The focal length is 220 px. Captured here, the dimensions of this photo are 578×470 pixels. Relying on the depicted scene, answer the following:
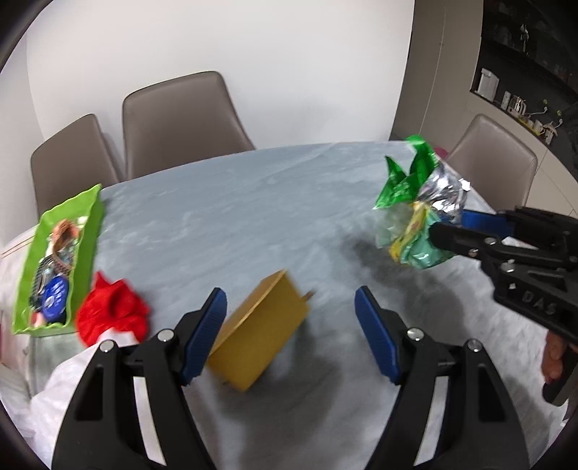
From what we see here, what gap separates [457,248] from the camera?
106 millimetres

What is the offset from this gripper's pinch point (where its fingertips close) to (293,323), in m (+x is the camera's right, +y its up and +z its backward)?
(0.003, -0.036, -0.039)

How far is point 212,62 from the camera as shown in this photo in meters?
0.578

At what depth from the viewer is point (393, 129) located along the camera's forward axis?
2287 millimetres

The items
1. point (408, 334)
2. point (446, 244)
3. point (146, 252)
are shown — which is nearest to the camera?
point (408, 334)

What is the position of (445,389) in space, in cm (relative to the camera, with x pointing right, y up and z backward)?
(15.8, -15.6, -14.1)

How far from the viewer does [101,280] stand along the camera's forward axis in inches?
5.49

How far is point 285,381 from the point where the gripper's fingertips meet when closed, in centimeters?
9.6

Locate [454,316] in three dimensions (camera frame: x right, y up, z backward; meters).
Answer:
(0.192, -0.094, -0.193)

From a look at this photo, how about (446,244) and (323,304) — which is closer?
(446,244)

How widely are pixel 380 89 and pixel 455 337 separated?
3.559ft

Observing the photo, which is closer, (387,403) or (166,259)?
(387,403)

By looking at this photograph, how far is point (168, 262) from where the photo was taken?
23.6 centimetres

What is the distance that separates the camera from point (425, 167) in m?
0.122

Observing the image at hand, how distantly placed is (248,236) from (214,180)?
0.442 ft

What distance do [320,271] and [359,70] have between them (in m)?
0.961

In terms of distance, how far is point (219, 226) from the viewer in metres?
0.273

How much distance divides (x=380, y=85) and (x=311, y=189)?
0.917 metres

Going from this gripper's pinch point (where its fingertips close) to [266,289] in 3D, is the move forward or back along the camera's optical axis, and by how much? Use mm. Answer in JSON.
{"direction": "forward", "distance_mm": 31}

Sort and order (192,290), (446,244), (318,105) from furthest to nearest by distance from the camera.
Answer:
(318,105)
(192,290)
(446,244)

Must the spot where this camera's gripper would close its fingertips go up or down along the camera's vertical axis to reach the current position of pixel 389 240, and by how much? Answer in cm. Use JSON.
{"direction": "up", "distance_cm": 3.0}

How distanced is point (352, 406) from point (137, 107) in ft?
2.945

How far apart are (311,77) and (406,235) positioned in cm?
86.7

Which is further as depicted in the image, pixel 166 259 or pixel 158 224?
pixel 158 224

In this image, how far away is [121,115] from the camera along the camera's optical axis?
0.567 m

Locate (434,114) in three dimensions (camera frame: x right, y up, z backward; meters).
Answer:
(1.452, 1.211, -1.628)

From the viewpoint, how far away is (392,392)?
0.491ft
